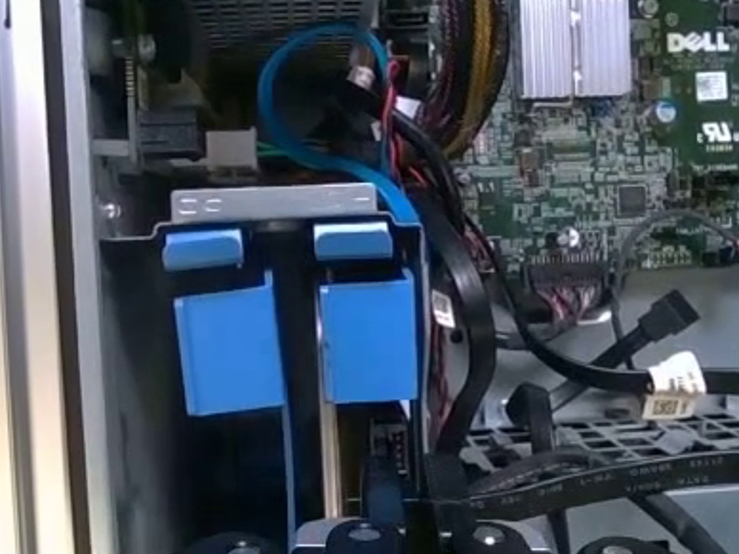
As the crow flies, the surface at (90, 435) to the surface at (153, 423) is 0.050 m.
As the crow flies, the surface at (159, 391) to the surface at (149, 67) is 0.085 m.
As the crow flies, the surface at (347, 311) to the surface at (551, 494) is 0.068 m.
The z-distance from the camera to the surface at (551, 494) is 0.182 m.
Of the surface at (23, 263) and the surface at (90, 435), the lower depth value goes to the surface at (90, 435).
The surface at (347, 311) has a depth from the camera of 0.163 m.
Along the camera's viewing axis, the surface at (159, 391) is 0.204 m out.
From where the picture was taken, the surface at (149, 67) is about 0.177 m away.
